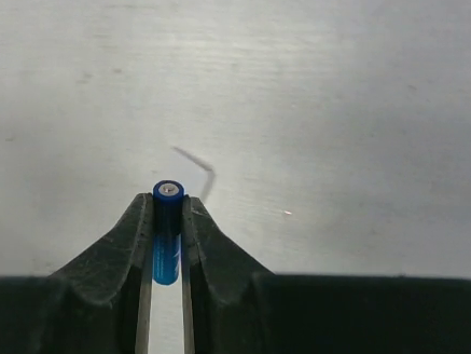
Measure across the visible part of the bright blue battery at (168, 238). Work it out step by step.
Real size: about 3.8 cm
Opposite edges: (168, 180), (168, 284)
Apparent size = 284 - 180 = 104 px
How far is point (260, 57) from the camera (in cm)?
25.4
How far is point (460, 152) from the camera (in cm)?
22.4
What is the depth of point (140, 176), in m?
0.29
